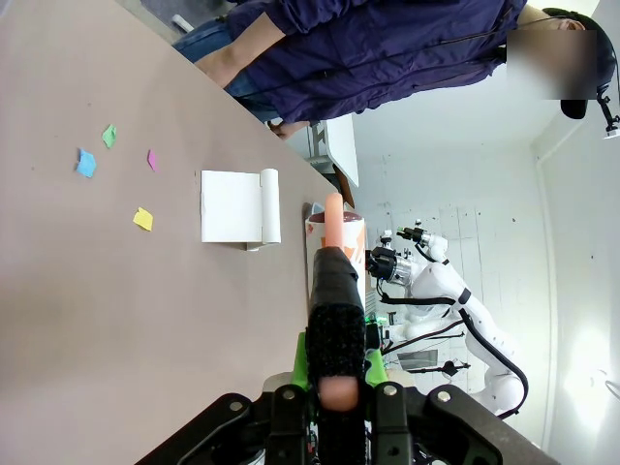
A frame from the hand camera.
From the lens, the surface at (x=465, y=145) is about 361 centimetres away.
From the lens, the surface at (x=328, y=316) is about 11 centimetres away.
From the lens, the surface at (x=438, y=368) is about 243 centimetres away.
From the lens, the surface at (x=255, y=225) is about 50 centimetres away.
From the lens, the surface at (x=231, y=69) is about 63 centimetres away.
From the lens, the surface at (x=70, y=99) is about 26 centimetres away.
